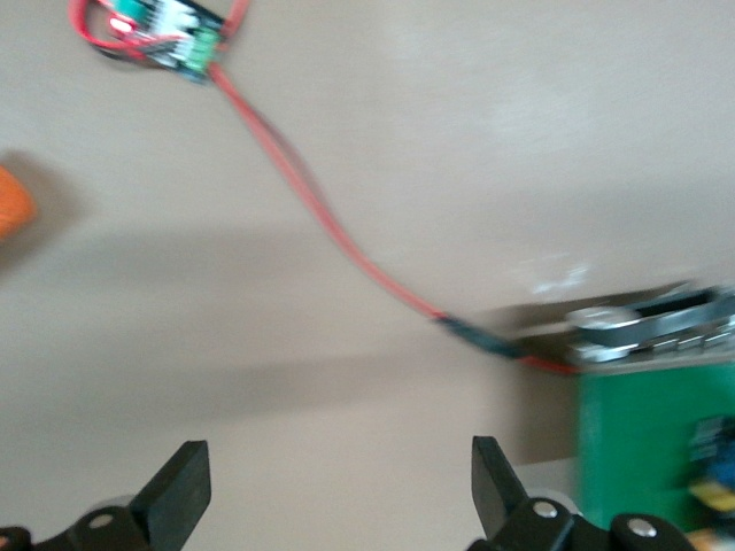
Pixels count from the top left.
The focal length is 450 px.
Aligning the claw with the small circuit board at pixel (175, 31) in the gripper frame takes 0.088 metres left and 0.181 metres up.
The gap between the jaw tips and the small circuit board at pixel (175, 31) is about 0.214 metres.
